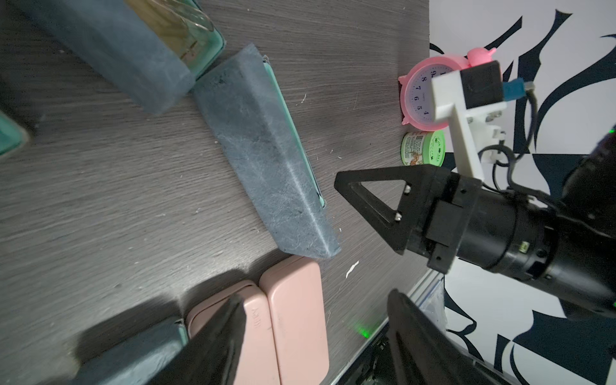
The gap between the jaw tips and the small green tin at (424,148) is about 349 mm.
